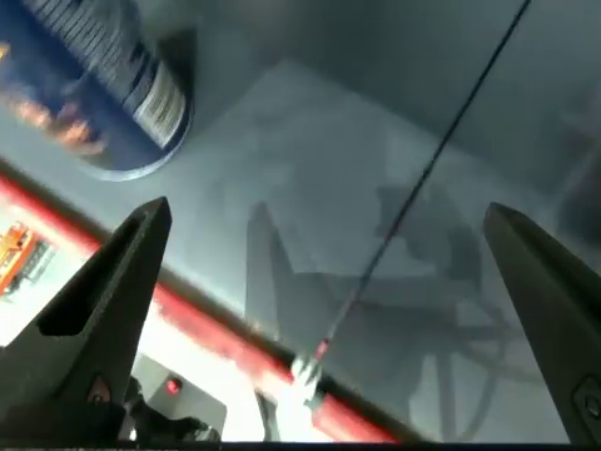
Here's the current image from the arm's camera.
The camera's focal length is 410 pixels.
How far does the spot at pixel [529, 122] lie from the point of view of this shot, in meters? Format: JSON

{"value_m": 0.213}

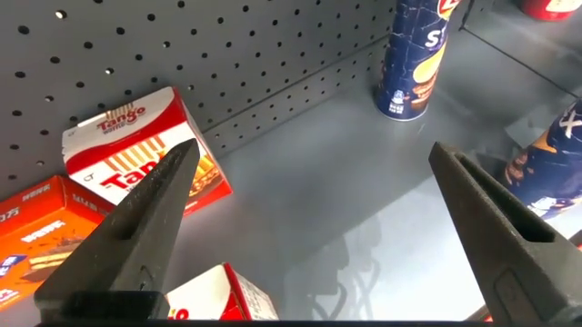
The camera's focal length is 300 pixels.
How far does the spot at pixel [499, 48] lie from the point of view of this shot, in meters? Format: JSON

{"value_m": 0.432}

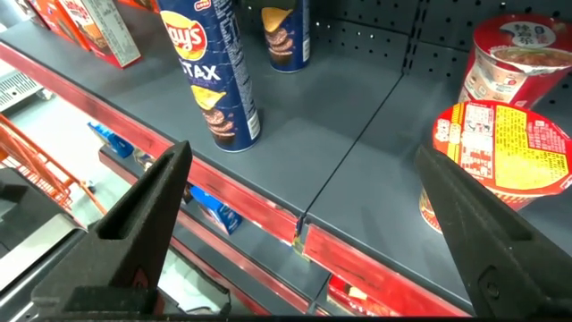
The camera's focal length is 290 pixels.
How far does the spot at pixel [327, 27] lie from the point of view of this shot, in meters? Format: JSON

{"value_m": 0.481}

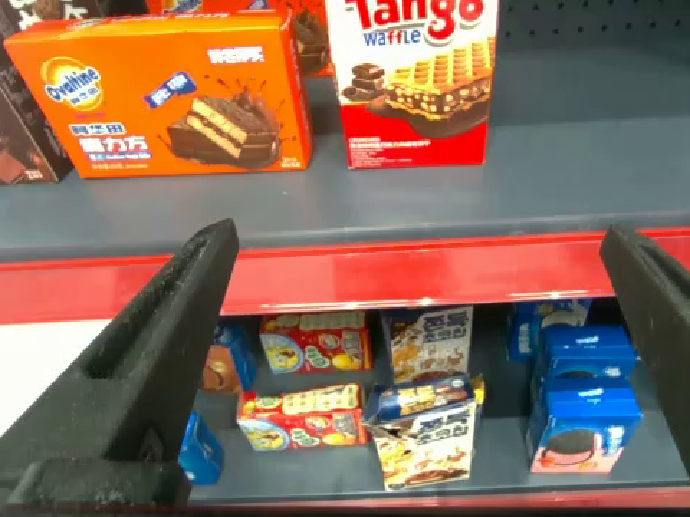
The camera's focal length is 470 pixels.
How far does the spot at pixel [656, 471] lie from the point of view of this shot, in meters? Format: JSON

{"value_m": 0.533}

